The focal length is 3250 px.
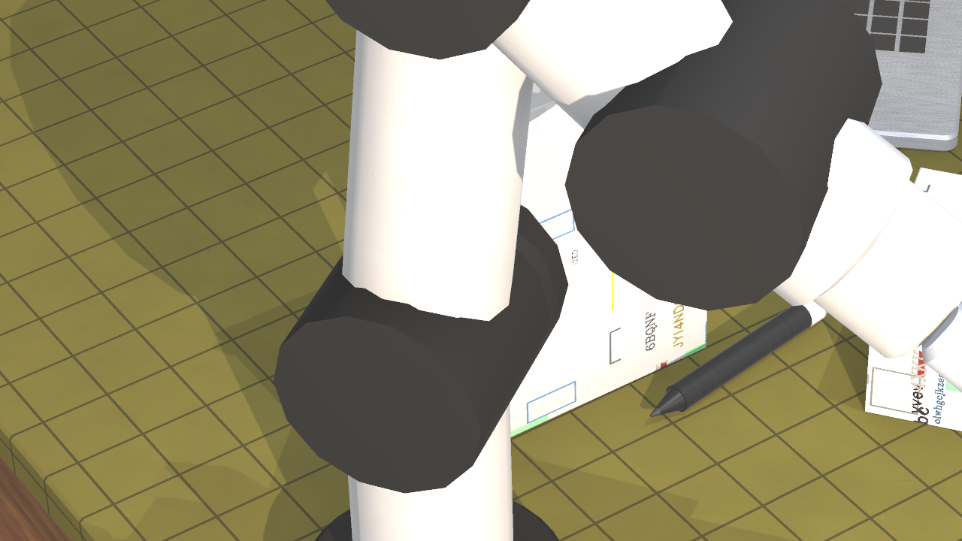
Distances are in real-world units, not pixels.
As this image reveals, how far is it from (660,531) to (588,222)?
379 mm

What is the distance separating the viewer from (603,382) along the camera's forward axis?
5.886 ft

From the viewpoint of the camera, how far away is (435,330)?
4.848 ft

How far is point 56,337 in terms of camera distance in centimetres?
185.1

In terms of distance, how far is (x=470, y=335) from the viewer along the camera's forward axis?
58.64 inches

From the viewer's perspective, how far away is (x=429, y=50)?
1362 mm

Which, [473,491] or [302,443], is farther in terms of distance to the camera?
[302,443]

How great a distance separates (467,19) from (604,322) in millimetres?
449

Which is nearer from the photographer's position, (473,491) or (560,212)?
(473,491)

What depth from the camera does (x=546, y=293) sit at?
154.8 centimetres

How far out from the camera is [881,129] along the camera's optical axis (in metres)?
1.964

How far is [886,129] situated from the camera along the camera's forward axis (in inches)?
77.32

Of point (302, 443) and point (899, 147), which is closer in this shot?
point (302, 443)

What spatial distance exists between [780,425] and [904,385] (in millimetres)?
71

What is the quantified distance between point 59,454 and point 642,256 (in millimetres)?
509

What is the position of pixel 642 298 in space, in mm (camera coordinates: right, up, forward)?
(89, -15, 1775)

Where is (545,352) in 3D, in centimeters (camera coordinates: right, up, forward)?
(3.5, -4.4, 175.3)
